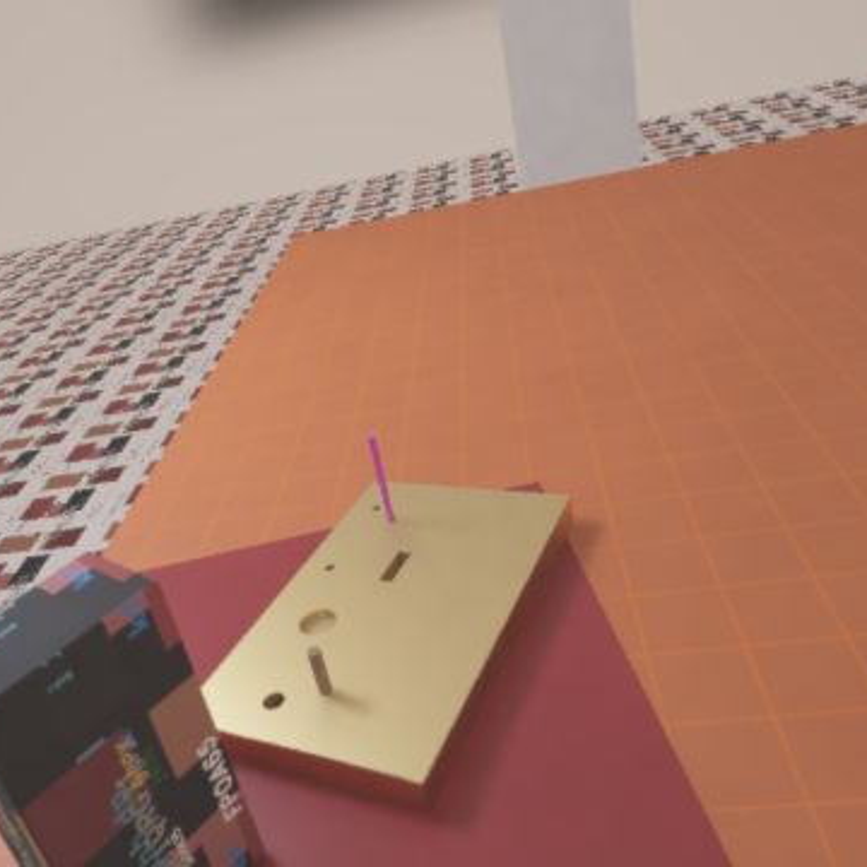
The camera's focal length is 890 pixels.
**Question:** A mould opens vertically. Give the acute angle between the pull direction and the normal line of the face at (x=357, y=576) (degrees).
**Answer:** about 0 deg

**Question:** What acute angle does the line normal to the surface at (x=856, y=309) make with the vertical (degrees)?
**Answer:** about 0 deg

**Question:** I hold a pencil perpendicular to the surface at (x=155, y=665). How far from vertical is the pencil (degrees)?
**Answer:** about 90 deg

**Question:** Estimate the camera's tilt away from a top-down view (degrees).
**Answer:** about 63 deg

